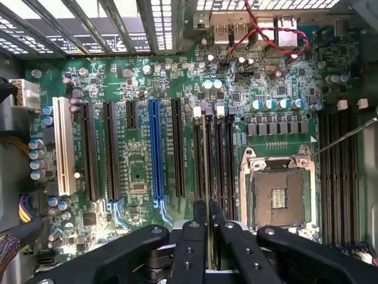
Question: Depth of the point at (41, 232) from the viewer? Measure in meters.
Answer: 0.168 m.

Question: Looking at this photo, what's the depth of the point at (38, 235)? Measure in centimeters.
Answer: 16.5 cm.

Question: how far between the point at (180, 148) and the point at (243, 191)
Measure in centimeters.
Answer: 7.4 cm.

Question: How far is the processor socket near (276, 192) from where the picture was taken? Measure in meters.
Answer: 0.229 m.

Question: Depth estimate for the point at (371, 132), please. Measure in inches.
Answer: 9.0 in.

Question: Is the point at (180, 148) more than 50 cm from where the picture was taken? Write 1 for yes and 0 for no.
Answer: 0

